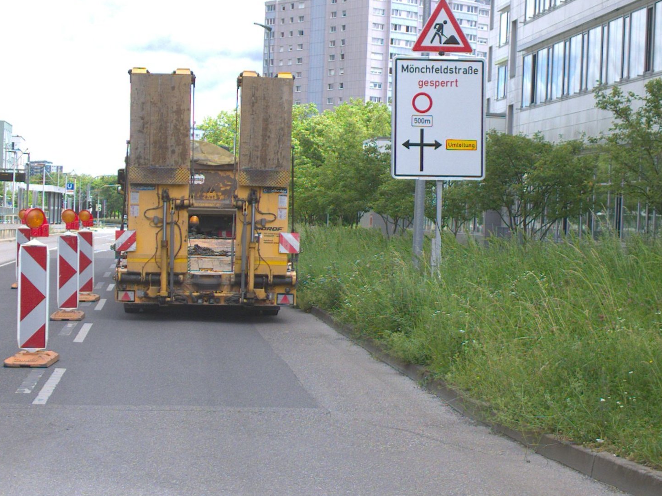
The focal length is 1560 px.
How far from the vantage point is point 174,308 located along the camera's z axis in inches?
951

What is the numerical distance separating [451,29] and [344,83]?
314cm

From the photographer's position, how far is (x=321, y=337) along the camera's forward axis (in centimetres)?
1947

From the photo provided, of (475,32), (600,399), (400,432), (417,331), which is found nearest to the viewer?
(600,399)

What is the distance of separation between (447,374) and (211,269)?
8.38 metres

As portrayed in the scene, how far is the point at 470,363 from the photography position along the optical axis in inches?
537

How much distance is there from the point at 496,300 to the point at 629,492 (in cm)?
669

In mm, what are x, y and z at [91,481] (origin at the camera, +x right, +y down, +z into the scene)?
(-1356, 1320, 8847)

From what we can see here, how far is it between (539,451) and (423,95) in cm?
1074

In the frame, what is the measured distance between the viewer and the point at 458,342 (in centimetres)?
1413

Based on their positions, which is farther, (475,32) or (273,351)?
(475,32)

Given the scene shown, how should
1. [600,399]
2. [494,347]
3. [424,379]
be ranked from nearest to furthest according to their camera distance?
1. [600,399]
2. [494,347]
3. [424,379]

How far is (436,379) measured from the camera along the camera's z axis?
14.2m

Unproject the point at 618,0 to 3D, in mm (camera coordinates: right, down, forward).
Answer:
(8954, -7677, 48921)

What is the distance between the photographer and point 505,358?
1233 cm

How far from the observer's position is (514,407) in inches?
431

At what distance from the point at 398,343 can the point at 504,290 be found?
56.5 inches

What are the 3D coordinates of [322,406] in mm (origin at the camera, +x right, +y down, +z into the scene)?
(-72, 1281, 12728)

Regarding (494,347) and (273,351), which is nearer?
(494,347)

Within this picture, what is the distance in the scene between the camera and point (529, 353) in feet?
39.2

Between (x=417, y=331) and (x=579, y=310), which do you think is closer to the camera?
(x=579, y=310)

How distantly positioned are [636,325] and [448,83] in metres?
10.0

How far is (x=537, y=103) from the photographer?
5962 centimetres
